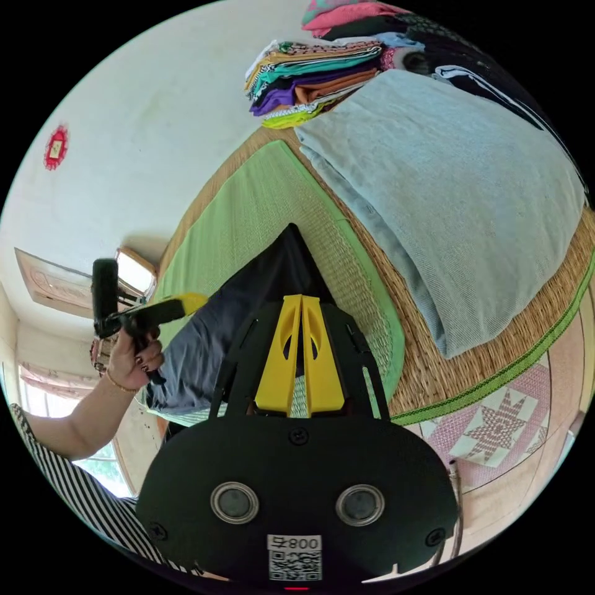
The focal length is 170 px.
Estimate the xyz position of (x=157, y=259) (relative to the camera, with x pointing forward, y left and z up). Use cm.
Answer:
(99.9, 103.2, 32.6)

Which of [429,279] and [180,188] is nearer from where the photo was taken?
[429,279]

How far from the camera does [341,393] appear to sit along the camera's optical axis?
0.208 ft

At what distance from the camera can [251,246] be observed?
333mm

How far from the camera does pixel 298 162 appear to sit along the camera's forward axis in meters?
0.311

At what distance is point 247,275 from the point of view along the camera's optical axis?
0.299 m

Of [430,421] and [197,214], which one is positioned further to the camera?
[197,214]

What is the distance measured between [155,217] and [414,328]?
1.256 m

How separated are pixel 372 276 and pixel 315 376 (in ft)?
0.503

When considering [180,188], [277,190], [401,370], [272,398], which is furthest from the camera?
[180,188]

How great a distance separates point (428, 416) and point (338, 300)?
169 mm

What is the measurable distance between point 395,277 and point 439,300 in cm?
6.8

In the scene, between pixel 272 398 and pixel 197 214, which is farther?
pixel 197 214

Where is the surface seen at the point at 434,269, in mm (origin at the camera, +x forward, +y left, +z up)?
(118, -114, 29)

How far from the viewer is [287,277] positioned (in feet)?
0.819

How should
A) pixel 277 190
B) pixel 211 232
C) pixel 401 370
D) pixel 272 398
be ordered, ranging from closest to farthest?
pixel 272 398, pixel 401 370, pixel 277 190, pixel 211 232

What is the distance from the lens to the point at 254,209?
0.362m

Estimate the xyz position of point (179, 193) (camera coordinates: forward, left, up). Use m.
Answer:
(0.708, 0.655, 0.609)

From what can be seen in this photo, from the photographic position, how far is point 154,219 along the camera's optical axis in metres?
0.750

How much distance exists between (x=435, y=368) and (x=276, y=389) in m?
0.162

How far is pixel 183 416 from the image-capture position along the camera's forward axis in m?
0.403

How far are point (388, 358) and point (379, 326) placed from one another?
35mm

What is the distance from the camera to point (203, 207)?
618mm
